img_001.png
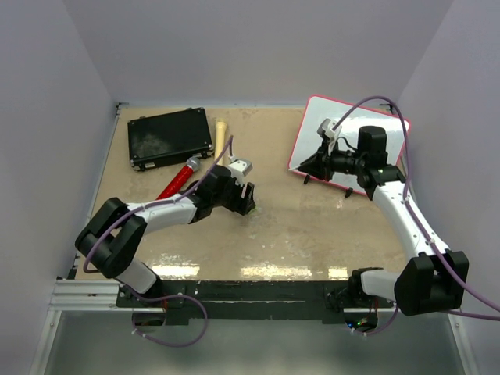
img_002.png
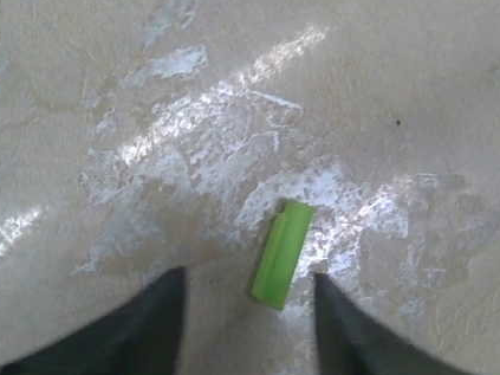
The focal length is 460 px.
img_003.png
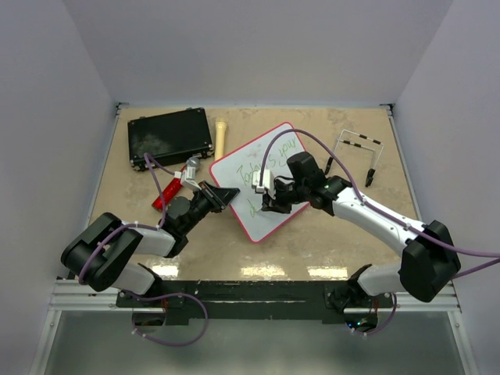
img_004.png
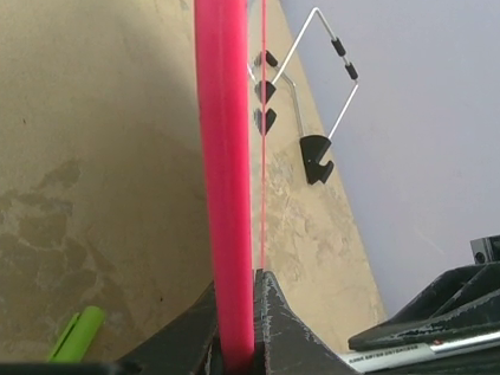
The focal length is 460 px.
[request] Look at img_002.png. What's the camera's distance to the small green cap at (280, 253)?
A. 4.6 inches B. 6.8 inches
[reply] B
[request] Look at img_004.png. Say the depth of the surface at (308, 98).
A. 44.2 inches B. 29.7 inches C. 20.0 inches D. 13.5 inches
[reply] B
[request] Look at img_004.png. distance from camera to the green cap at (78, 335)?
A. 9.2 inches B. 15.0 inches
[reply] A
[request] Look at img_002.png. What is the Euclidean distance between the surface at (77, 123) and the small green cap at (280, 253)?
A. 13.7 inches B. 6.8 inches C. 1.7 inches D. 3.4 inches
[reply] D
